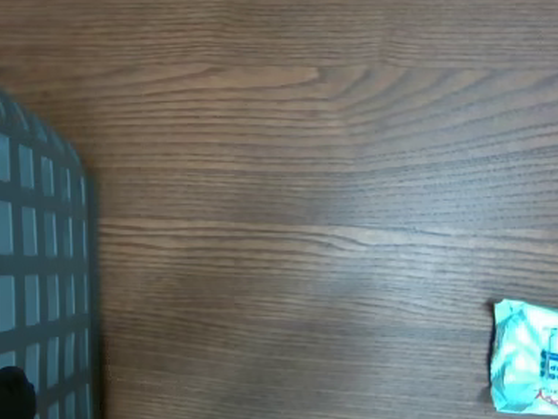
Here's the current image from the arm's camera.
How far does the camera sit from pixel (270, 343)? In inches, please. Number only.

13.8

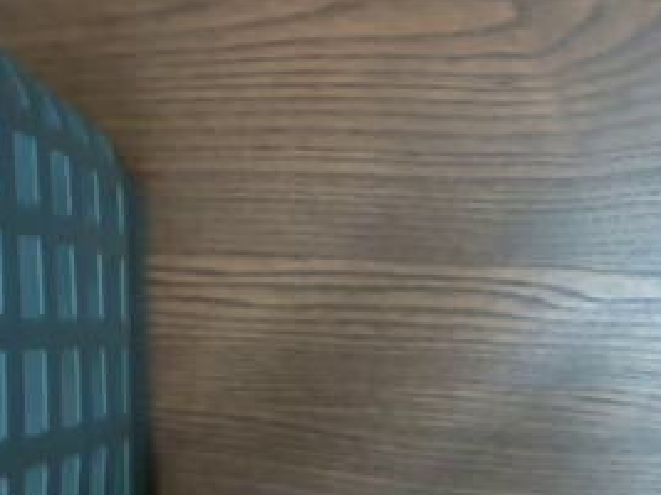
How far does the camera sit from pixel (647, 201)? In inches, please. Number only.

13.3

